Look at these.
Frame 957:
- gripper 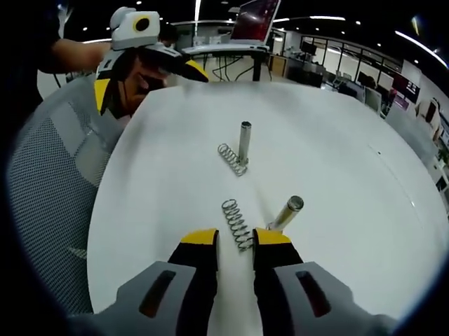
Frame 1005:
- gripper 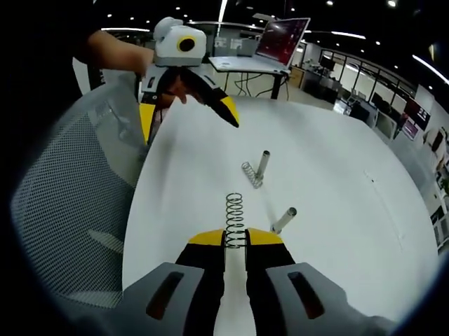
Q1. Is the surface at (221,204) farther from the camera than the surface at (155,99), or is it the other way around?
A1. The surface at (221,204) is farther.

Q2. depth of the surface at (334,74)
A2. 3721 millimetres.

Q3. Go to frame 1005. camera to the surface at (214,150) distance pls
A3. Roughly 309 millimetres from the viewpoint.

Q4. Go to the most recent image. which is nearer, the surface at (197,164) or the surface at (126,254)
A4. The surface at (126,254) is closer.

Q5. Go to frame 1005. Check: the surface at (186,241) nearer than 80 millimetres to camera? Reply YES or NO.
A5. NO.

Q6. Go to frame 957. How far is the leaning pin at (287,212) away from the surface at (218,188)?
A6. They're about 91 millimetres apart.

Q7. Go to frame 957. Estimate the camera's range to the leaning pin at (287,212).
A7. 96 millimetres.

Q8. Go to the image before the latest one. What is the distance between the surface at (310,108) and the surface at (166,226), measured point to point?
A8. I'd say 449 millimetres.

